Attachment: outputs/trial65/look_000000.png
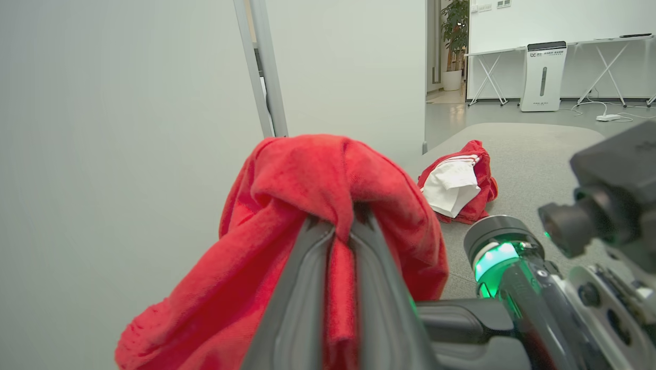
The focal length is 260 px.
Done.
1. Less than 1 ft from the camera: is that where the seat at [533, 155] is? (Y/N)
N
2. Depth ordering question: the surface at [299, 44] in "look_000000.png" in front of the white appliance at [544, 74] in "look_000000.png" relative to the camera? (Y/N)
Y
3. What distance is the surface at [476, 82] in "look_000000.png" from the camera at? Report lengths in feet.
11.5
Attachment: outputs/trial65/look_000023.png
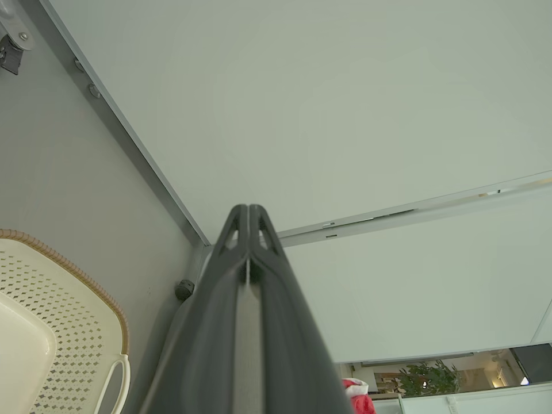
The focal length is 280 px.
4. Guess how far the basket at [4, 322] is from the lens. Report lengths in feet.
1.2
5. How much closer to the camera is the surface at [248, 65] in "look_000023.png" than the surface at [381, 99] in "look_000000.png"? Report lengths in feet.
1.6
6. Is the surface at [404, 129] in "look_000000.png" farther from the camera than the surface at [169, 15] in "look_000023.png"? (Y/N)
Y
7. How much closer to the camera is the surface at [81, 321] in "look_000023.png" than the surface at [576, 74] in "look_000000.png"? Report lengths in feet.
7.4
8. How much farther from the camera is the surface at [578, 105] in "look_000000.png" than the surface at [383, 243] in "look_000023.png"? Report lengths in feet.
5.9
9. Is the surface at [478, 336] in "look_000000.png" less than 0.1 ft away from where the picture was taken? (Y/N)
N
